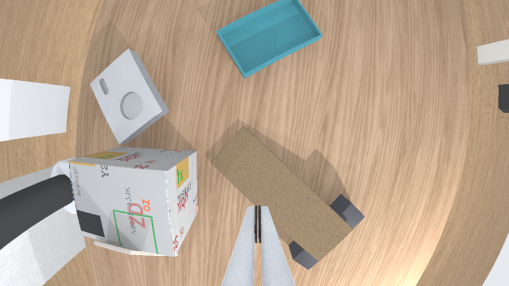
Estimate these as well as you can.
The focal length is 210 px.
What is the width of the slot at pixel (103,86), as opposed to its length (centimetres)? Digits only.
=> 0.9
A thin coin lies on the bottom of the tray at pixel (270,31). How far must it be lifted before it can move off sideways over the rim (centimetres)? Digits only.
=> 1.5
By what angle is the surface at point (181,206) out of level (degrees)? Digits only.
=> 90
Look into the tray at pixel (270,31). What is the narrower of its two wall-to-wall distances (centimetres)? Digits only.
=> 6.3
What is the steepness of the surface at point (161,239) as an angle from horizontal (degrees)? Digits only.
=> 0
